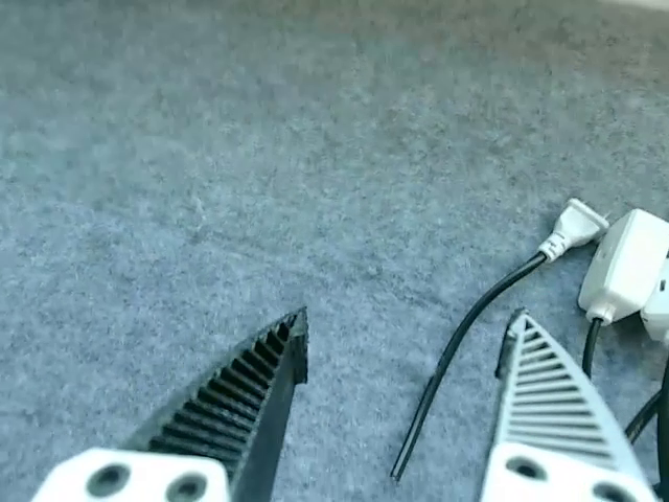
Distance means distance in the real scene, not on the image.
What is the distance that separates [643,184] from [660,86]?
0.088 meters

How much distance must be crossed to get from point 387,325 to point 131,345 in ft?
0.380

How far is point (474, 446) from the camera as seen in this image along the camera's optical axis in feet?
0.639

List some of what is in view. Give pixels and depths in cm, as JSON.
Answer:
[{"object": "white block", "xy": [627, 263], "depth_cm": 21.0}, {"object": "loose plug", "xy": [573, 224], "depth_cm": 23.8}]

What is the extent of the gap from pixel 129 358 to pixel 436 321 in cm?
13.9

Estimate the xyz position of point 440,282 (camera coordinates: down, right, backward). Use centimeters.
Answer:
(1.6, 5.2, -23.0)

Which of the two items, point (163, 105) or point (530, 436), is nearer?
point (530, 436)

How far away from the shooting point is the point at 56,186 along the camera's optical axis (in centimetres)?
25.6

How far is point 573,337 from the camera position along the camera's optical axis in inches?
8.62

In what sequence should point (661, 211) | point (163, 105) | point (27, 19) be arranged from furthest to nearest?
point (27, 19), point (163, 105), point (661, 211)

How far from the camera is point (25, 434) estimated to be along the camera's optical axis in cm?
19.4

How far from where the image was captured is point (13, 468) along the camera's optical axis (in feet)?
0.615

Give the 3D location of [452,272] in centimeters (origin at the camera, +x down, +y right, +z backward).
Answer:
(1.1, 5.8, -23.3)

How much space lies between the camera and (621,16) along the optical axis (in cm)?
33.8

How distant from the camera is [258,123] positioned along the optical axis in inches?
10.97

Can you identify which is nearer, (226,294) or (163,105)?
(226,294)

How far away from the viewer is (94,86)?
29.5cm

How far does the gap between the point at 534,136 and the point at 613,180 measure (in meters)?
0.049
